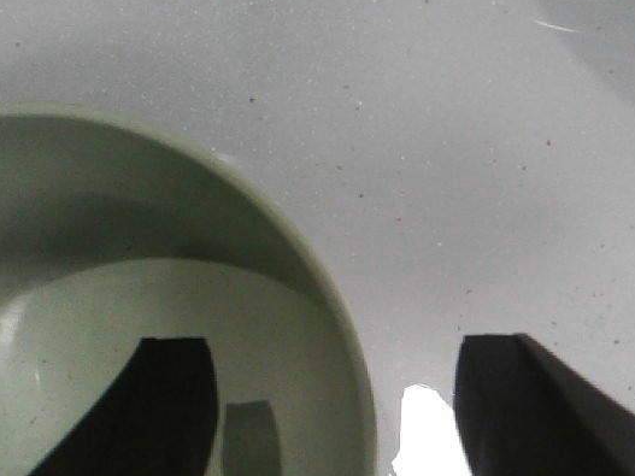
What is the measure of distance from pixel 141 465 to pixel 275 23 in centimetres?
12.6

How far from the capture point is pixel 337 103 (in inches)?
6.64

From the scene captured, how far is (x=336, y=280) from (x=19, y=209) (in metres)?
0.09

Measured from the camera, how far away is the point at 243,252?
0.17 metres

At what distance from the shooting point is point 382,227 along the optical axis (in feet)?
0.56

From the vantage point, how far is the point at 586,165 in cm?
16.7

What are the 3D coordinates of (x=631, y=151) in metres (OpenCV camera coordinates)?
(0.088, -0.024, 0.166)

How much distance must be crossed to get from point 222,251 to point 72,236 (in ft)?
0.13

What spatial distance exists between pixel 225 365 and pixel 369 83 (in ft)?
0.30

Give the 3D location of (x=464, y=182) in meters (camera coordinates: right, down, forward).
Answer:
(0.042, -0.016, 0.168)

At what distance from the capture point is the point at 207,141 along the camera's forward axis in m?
0.17

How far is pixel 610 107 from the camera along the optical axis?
0.544 feet

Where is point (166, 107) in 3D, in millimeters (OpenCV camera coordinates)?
(-43, -37, 170)

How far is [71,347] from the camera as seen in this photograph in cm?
17.5

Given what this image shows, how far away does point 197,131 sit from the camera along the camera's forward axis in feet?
0.56

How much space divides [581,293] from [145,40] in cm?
14.3

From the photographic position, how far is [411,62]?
167 mm

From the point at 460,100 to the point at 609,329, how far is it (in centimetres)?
7.7
